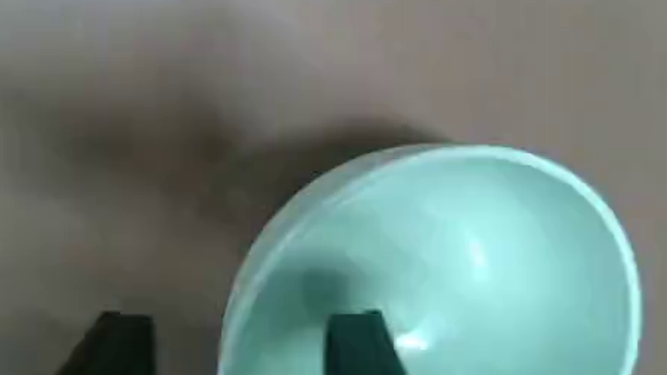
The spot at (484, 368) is 2.5 cm above the table.
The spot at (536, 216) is 3.2 cm above the table.
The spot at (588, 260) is 4.2 cm above the table.
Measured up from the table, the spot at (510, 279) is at 2.4 cm.
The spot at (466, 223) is 1.8 cm above the table.
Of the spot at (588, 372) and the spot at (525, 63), the spot at (588, 372) is higher.
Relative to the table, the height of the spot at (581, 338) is 4.3 cm.
